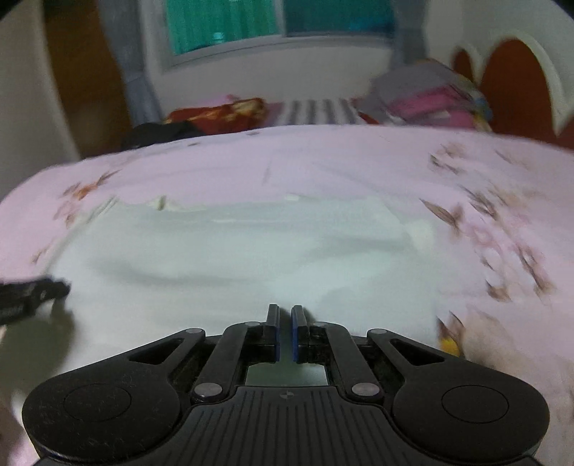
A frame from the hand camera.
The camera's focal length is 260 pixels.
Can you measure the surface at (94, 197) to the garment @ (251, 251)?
Straight line: 30.5 cm.

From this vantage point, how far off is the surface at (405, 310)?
The surface at (405, 310) sits about 15.7 cm away.

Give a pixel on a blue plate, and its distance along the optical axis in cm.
This image doesn't seem to have a blue plate in it.

